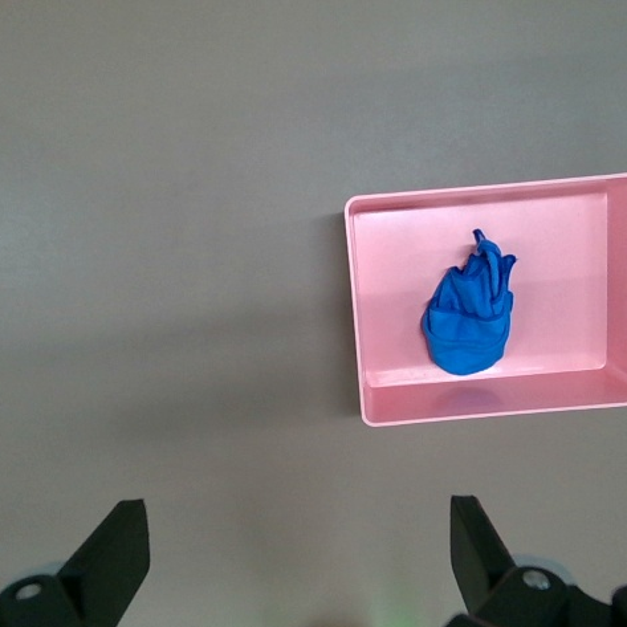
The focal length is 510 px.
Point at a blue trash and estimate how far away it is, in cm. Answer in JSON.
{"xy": [467, 317], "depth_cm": 59.8}
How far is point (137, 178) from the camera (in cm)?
59.5
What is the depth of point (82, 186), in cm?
59.8
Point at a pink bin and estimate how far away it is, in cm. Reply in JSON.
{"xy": [587, 237], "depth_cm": 60.1}
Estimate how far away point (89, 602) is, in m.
0.116
